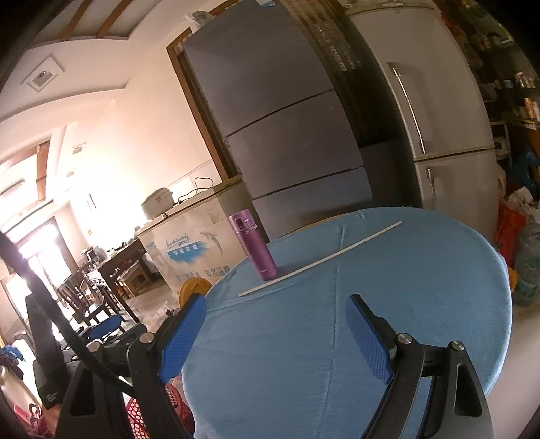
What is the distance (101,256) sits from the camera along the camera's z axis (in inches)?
136.55

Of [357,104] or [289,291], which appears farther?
[357,104]

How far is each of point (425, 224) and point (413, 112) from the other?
48.4cm

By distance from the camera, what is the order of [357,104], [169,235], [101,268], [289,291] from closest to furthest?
[289,291] → [357,104] → [169,235] → [101,268]

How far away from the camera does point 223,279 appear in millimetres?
749

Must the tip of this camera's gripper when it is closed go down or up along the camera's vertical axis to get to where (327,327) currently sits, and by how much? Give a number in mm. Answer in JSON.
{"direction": "down", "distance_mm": 137}

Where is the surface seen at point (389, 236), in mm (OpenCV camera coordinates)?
(345, -5, 547)

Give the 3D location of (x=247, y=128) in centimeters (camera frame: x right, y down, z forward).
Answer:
(-11.3, -49.7, 84.1)

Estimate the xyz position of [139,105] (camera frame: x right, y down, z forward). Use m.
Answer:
(-1.562, -1.556, 1.673)

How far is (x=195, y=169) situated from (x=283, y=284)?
67.50 inches

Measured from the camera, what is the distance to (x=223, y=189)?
122.8cm

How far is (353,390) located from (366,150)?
4.806 ft

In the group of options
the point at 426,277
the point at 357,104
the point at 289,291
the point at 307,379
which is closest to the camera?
the point at 307,379

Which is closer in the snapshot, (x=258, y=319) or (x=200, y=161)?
(x=258, y=319)

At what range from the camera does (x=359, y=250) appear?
559 millimetres

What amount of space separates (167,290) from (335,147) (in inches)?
105.53

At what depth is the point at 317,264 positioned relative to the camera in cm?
58.9

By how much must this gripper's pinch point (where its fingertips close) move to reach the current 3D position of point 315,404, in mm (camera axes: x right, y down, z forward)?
(63, 213, 104)

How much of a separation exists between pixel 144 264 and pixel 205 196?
268.2cm

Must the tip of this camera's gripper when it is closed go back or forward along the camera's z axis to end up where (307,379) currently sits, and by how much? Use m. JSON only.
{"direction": "forward", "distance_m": 0.153}

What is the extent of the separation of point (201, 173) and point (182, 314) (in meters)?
1.997

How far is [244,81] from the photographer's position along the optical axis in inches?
28.60

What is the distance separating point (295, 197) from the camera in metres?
0.936

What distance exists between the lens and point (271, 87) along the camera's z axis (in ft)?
2.340

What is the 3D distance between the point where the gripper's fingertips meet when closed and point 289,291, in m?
0.415

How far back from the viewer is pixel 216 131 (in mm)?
1682
